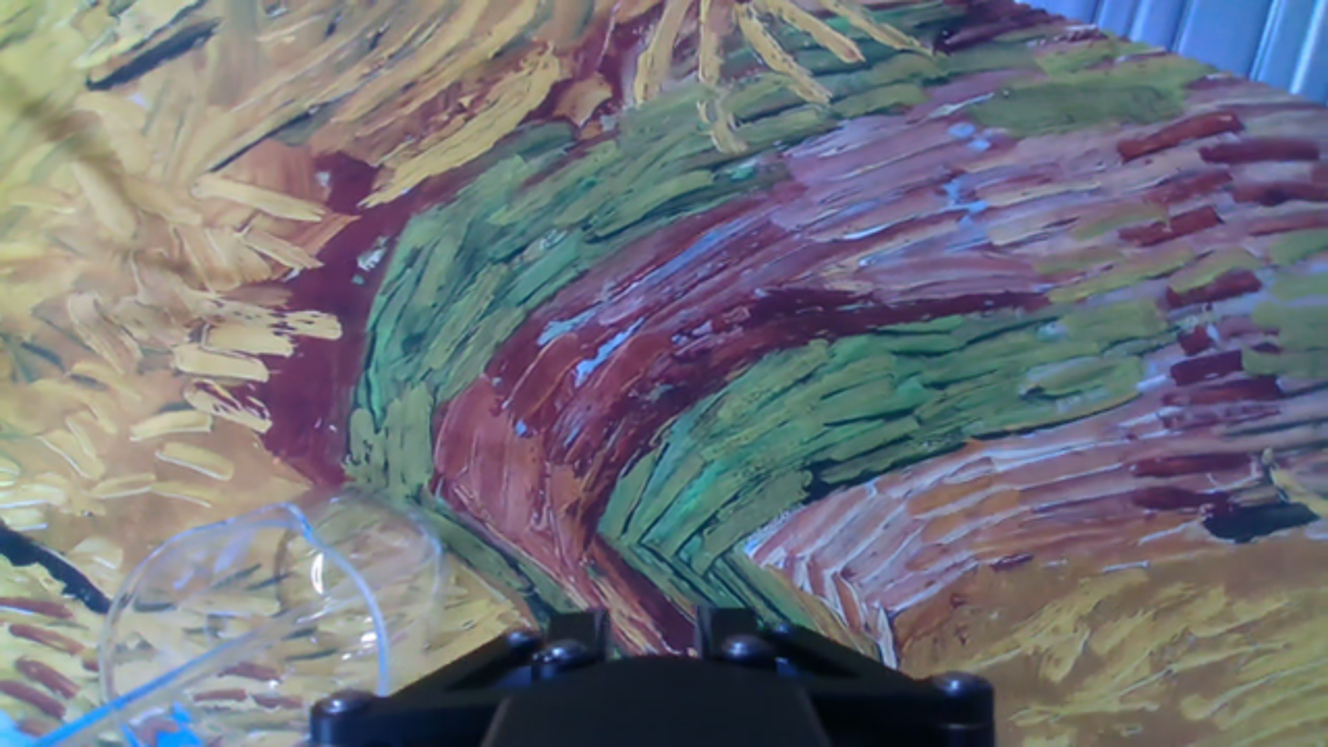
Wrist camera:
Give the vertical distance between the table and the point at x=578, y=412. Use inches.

Roughly 0.0 inches

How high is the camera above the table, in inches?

Roughly 16.7 inches

